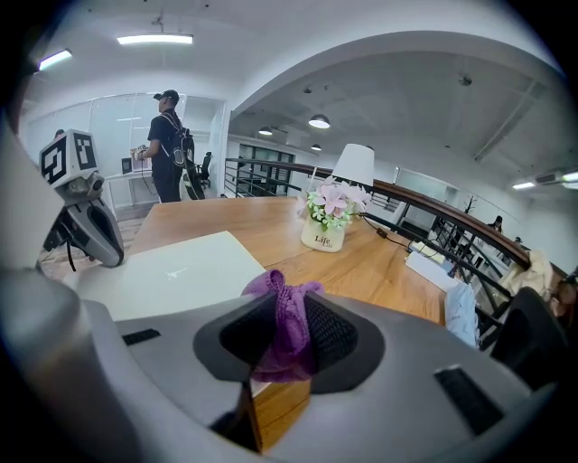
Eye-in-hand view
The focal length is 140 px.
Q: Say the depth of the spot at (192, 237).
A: 32.1cm, roughly.
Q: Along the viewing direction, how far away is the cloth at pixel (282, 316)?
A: The camera is 10.2cm from the cloth at pixel (282, 316).
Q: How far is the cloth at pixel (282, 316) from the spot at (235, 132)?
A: roughly 567.5cm
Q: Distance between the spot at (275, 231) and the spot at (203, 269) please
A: Around 28.5cm.
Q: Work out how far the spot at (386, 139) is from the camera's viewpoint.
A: I'd say 387.7cm.
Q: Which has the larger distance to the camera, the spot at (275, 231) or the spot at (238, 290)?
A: It would be the spot at (275, 231).
